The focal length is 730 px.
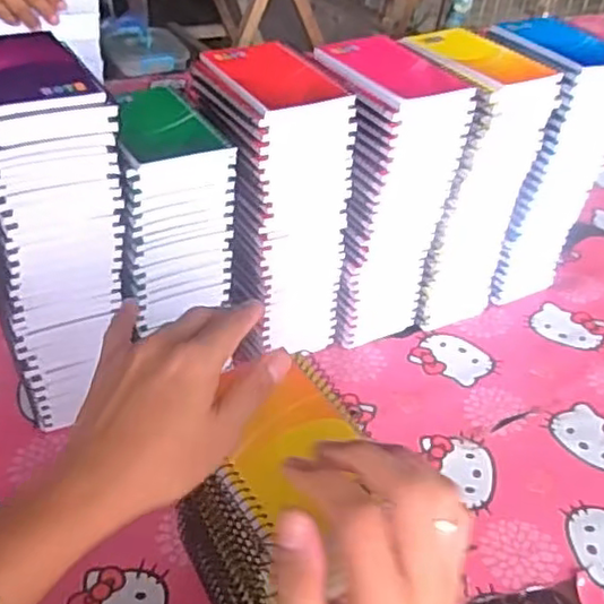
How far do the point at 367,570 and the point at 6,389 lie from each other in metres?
0.51

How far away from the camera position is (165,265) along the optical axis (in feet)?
2.04

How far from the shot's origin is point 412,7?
8.656ft

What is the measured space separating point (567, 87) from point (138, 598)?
58.4 centimetres

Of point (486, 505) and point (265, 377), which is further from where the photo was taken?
point (486, 505)

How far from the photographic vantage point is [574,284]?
0.91 m

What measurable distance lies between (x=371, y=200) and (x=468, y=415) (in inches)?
9.22

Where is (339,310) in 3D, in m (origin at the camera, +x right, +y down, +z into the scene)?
(0.039, 0.009, 0.760)

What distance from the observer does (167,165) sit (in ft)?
1.86

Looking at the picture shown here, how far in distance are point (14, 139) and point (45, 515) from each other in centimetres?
26.8

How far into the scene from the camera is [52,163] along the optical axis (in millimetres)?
505

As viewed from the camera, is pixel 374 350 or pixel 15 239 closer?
pixel 15 239

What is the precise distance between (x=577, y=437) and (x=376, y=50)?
41.7 centimetres

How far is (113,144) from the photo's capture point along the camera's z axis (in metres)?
0.52

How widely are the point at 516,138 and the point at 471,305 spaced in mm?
210

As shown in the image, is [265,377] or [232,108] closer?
[265,377]

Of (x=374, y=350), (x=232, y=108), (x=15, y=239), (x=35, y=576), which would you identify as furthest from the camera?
(x=374, y=350)

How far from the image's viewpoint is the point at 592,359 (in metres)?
0.80

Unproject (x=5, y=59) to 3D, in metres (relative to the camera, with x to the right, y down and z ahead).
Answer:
(-0.219, -0.179, 0.536)

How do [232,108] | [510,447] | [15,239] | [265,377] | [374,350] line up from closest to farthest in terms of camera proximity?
[265,377] → [15,239] → [232,108] → [510,447] → [374,350]

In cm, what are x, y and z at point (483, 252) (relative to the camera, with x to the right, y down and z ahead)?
(19.6, -5.3, 79.7)

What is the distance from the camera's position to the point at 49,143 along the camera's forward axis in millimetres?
495

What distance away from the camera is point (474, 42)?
2.367 ft
